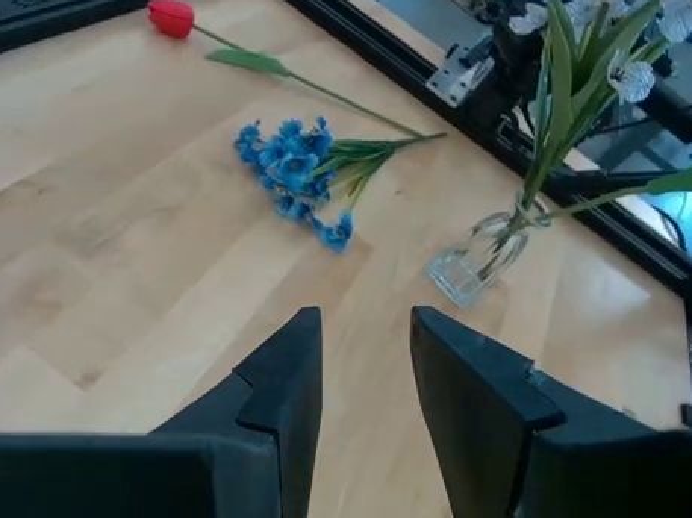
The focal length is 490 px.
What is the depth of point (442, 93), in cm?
64.6
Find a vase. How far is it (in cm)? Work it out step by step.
Pixel: (470, 265)
Edge pixels: (472, 229), (509, 265)
Size in pixels = √((509 - 472)² + (265 - 229)²) = 52 px
Real size ≈ 4.5 cm
Depth = focal length × real size / size in pixels = 490 × 4.5 / 52 = 42.4 cm
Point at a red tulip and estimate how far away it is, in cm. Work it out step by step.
Pixel: (170, 12)
Edge pixels: (149, 10), (192, 24)
Size in pixels = √((192 - 149)² + (24 - 10)²) = 45 px
Real size ≈ 4.4 cm
Depth = focal length × real size / size in pixels = 490 × 4.4 / 45 = 47.9 cm
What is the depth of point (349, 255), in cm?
43.7
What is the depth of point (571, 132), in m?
0.324
